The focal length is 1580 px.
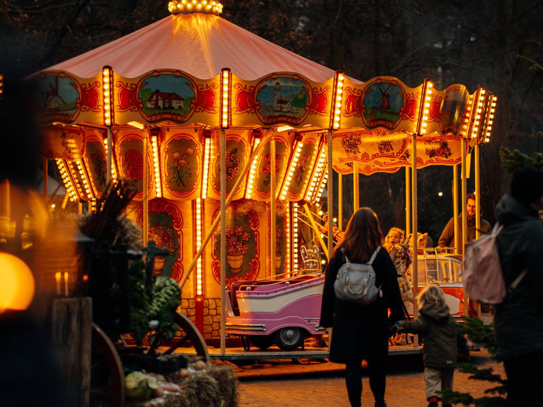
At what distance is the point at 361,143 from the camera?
27.3 m

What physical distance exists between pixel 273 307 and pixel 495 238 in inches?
446

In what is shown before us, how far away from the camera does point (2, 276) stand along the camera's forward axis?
8.18 meters

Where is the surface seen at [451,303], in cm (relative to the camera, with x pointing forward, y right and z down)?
(2478, 283, 157)

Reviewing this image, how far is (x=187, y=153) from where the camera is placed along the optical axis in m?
23.6

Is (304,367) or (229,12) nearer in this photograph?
(304,367)

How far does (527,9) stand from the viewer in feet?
181

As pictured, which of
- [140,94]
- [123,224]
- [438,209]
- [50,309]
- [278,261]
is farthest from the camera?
[438,209]

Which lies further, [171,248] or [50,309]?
[171,248]

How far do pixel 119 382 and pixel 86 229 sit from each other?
1.46 metres

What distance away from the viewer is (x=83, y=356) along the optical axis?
10325mm

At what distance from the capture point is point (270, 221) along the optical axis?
80.8ft

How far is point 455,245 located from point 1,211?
61.5ft

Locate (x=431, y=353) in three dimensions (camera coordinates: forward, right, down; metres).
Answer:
(15.27, 1.55, 1.45)

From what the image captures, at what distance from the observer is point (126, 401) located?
430 inches

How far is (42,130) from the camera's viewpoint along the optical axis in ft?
22.8

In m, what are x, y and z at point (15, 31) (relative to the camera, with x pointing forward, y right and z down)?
(42.07, -6.82, -4.60)

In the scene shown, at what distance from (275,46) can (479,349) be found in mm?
6019

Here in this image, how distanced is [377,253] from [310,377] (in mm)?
7120

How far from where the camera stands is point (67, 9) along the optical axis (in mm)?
49286

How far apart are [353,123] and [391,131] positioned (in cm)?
178

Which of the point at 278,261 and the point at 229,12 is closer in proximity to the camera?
the point at 278,261

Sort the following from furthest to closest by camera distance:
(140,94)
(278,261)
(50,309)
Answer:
(278,261)
(140,94)
(50,309)
